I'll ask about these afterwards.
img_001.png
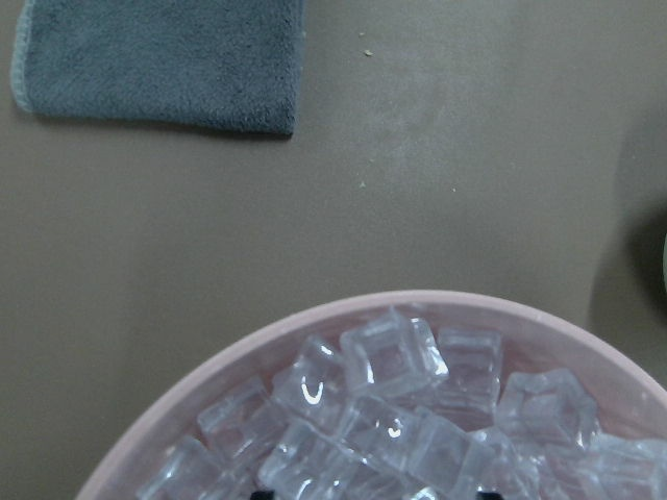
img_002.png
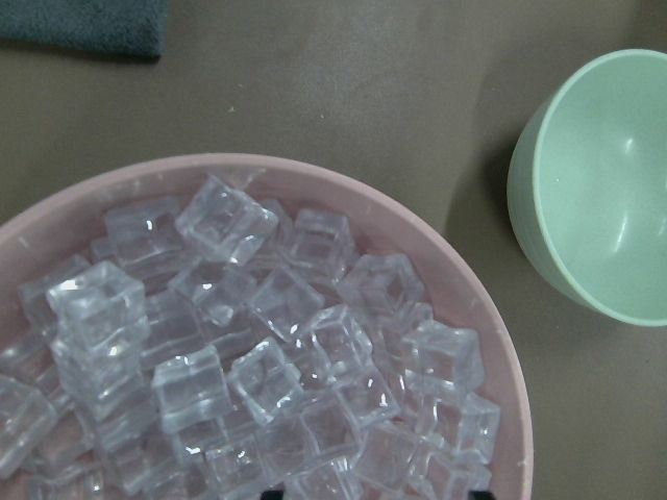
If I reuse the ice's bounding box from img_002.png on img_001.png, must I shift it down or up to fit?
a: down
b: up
a
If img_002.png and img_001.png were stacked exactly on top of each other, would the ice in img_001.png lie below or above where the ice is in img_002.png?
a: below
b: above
a
